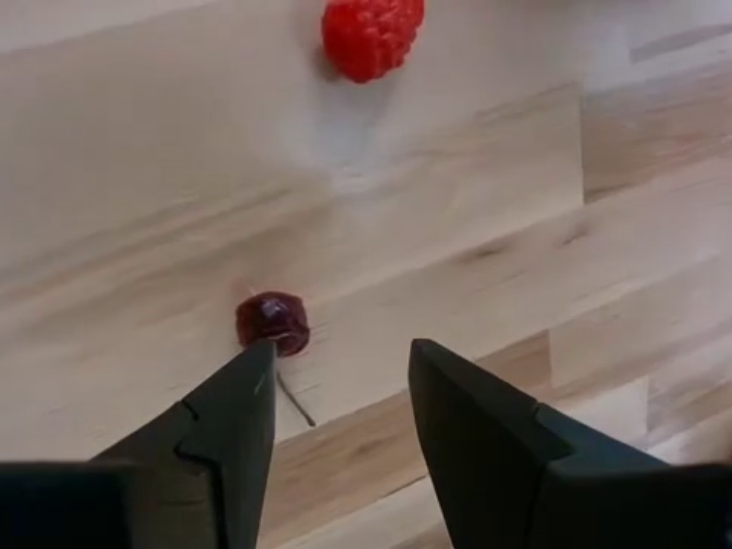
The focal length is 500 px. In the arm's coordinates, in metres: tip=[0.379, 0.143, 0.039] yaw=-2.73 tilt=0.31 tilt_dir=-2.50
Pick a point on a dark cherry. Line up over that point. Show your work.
Dark cherry: pixel (270, 314)
Going straight down, the gripper lands at: (307, 314)
Offset right in the image: about -0.010 m
Offset up in the image: about 0.001 m
Image right, in the arm's axes = (cos(yaw), sin(yaw)) = (cos(-2.73), sin(-2.73)) = (-0.916, -0.400)
Image up, in the arm's axes = (-sin(yaw), cos(yaw)) = (0.400, -0.916)
Move = offset right * image right + offset up * image up = -0.010 * (-0.916, -0.400) + 0.001 * (0.400, -0.916) = (0.010, 0.003) m
New position = tip + move = (0.379, 0.143) + (0.010, 0.003) = (0.389, 0.146) m
Length of the move = sqrt(0.010^2 + 0.003^2) = 0.010 m
Already lined up (within 0.02 m)? 0.010 < 0.02, so yes
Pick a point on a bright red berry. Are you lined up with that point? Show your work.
Bright red berry: pixel (369, 28)
Going straight down, the gripper lands at: (307, 314)
Offset right in the image: about 0.015 m
Offset up in the image: about 0.075 m
Image right, in the arm's axes = (cos(yaw), sin(yaw)) = (cos(-2.73), sin(-2.73)) = (-0.916, -0.400)
Image up, in the arm's axes = (-sin(yaw), cos(yaw)) = (0.400, -0.916)
Move = offset right * image right + offset up * image up = 0.015 * (-0.916, -0.400) + 0.075 * (0.400, -0.916) = (0.016, -0.075) m
New position = tip + move = (0.379, 0.143) + (0.016, -0.075) = (0.395, 0.068) m
Length of the move = sqrt(0.016^2 + (-0.075)^2) = 0.077 m
Lined up (within 0.02 m)? 0.077 >= 0.02, so no
